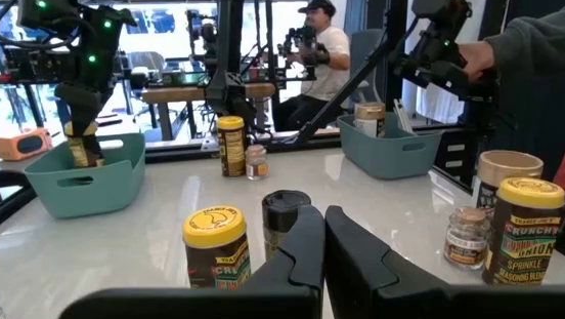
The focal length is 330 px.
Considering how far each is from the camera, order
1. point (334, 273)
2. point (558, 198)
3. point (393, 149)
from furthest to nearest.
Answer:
1. point (393, 149)
2. point (558, 198)
3. point (334, 273)

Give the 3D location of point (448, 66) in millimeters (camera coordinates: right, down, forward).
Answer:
(249, -139, 490)

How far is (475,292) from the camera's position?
0.035m

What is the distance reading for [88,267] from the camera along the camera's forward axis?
0.421 metres

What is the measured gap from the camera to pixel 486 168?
1.221ft

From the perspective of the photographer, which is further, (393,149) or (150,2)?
(150,2)

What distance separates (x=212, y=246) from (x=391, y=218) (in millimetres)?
341

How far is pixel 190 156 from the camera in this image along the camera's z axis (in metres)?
0.772

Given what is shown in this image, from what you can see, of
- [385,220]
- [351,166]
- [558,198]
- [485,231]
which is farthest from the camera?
[351,166]

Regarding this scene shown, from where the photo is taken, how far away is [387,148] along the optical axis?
61.9 centimetres

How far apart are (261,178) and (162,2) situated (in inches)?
123.88

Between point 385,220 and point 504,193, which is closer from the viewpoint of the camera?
point 504,193

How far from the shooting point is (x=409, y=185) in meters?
0.614

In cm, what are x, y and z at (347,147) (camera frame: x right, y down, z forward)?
(14.6, -2.7, 74.2)

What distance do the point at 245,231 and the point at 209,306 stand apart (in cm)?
23.4

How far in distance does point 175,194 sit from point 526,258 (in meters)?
0.526

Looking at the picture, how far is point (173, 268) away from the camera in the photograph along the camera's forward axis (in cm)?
41.1

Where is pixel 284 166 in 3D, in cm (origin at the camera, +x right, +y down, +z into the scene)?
(0.4, 1.6, 71.5)

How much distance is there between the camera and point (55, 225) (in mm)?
520

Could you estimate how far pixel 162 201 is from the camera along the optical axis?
583 mm

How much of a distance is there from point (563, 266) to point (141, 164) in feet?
2.077

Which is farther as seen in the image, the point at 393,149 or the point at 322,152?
the point at 322,152

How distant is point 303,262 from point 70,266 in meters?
0.466
